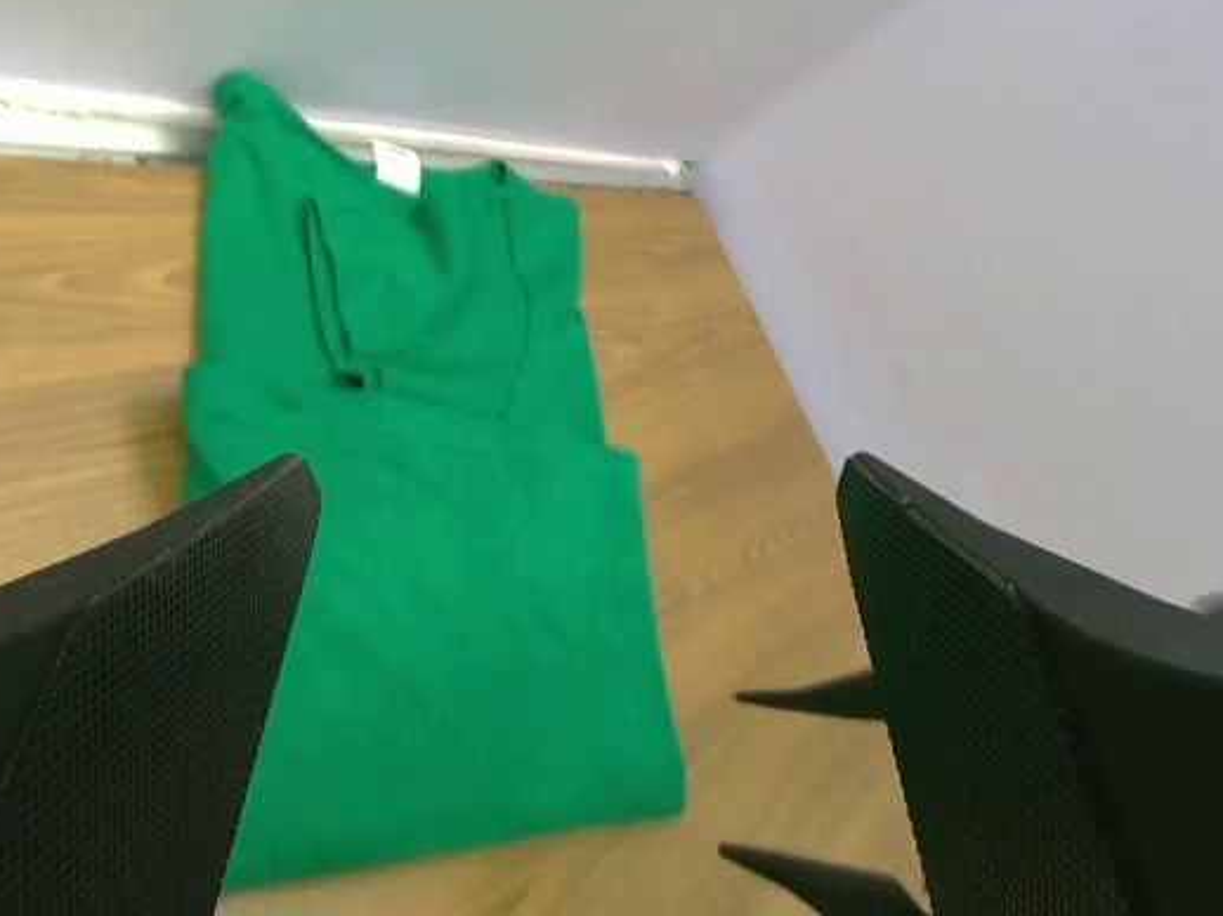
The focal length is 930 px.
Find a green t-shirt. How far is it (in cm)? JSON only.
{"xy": [471, 697], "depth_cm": 43.3}
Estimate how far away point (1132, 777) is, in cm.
6.6
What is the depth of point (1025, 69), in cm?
69.0
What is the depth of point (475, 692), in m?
0.437
